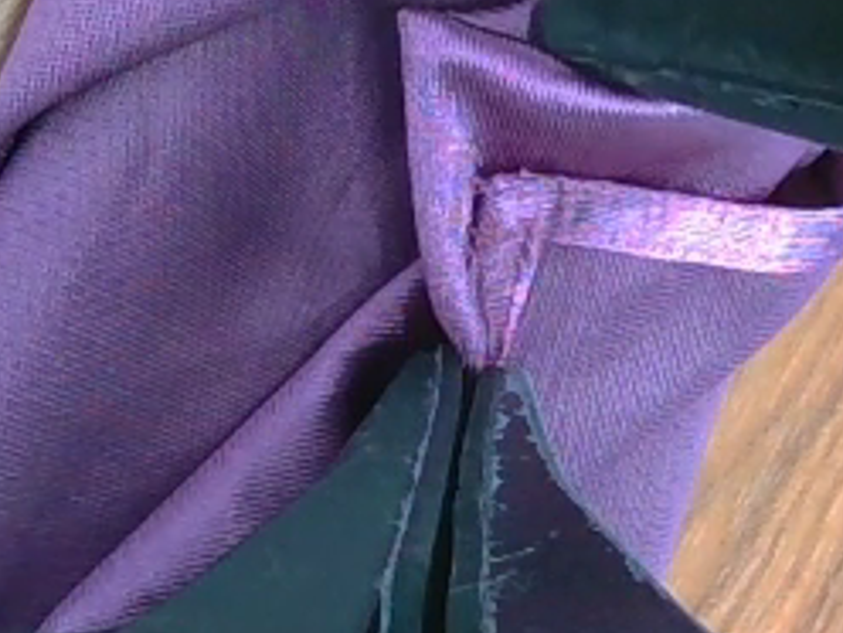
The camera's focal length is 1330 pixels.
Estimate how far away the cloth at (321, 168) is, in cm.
14.9
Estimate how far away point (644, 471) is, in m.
0.163
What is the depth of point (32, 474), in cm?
12.7
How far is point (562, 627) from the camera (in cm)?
7.8
